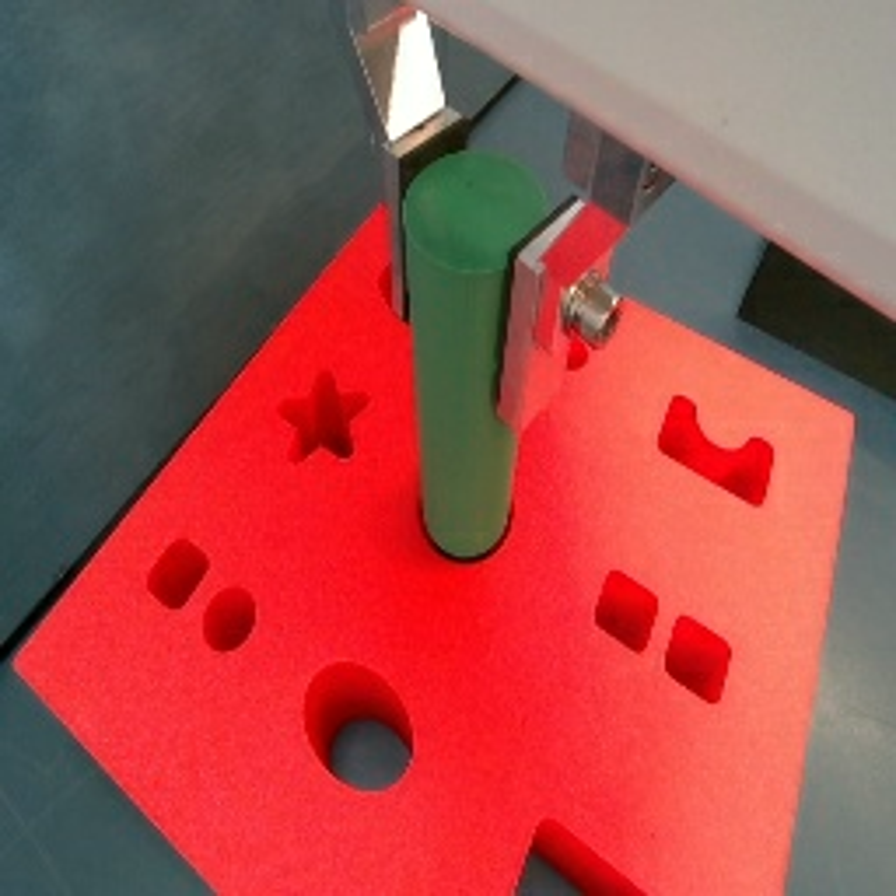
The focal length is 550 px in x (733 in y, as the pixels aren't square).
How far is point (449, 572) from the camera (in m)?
0.193
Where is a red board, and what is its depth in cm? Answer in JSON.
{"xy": [624, 691], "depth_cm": 17.4}
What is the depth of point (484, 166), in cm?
13.0
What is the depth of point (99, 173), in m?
0.253
